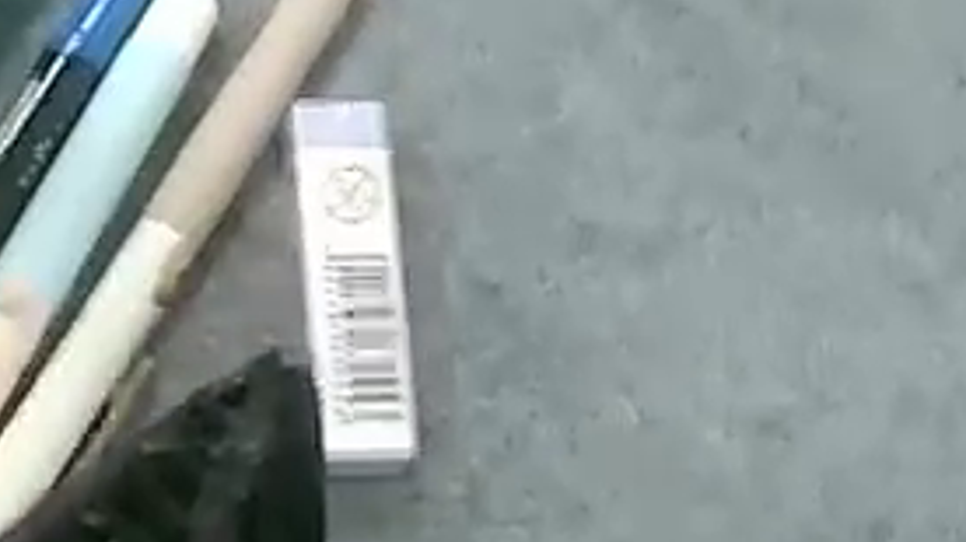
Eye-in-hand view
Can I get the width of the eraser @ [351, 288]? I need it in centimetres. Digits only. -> 1.6
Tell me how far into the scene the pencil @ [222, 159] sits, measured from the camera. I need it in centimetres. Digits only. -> 26.1
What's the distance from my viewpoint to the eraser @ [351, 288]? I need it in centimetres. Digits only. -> 25.0
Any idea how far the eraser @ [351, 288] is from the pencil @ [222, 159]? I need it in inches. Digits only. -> 1.3
